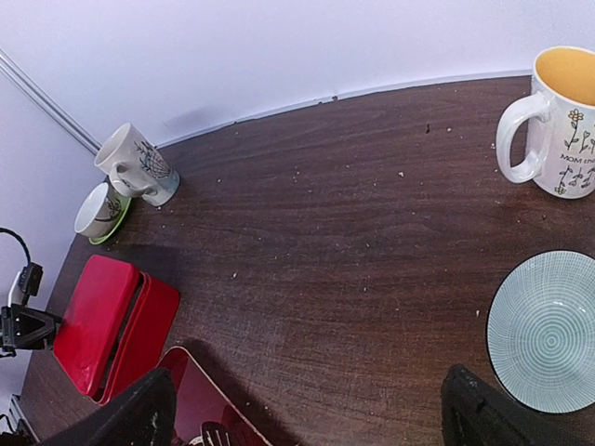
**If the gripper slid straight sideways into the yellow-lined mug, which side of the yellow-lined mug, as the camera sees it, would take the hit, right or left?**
left

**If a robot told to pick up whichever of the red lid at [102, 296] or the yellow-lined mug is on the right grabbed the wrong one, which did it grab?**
the red lid

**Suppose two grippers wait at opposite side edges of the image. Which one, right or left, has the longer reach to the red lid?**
right

